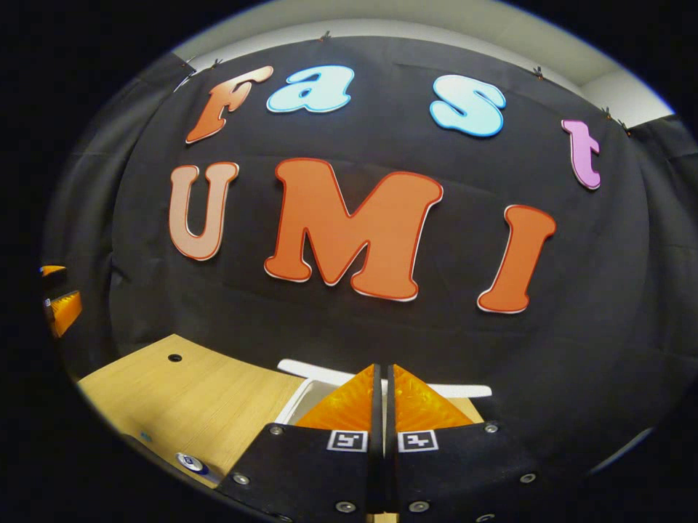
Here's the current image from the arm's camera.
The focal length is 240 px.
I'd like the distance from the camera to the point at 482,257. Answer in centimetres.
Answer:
44.6 centimetres
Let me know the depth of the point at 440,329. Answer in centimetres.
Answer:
48.7 centimetres
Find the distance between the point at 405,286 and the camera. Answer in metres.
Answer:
0.482 metres
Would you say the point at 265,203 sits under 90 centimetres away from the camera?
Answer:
Yes
